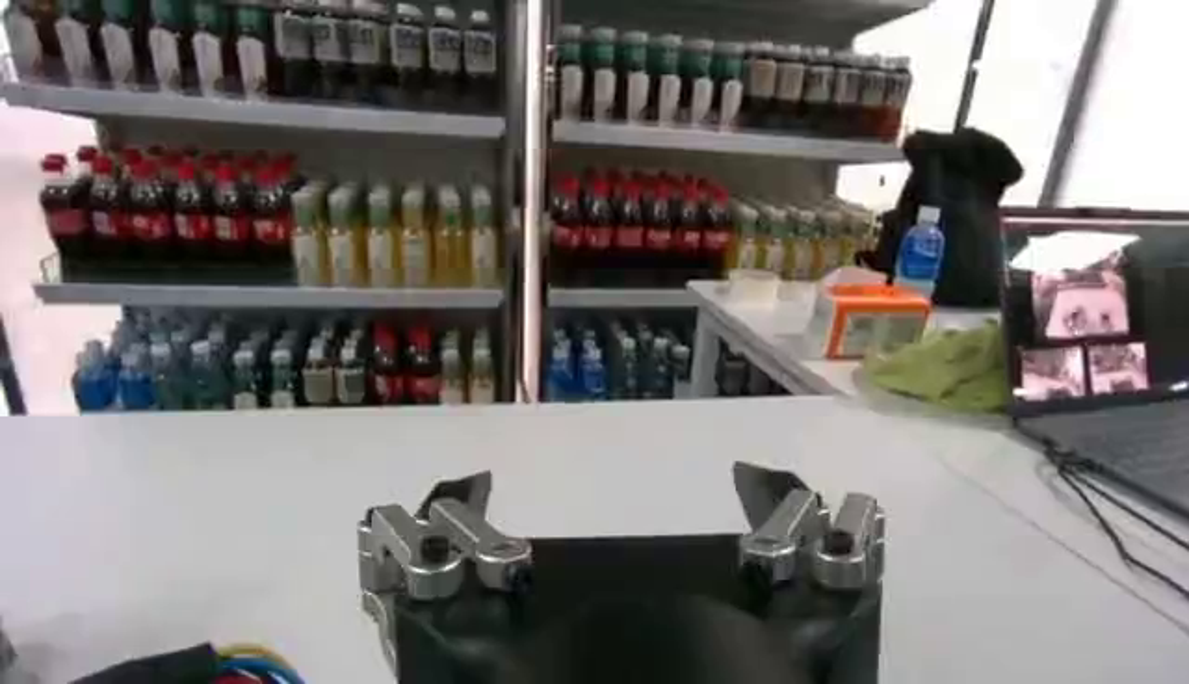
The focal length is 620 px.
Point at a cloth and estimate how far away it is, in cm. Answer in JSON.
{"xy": [948, 368], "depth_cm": 73.5}
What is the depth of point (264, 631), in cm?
34.8
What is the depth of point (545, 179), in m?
1.192
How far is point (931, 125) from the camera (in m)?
1.981
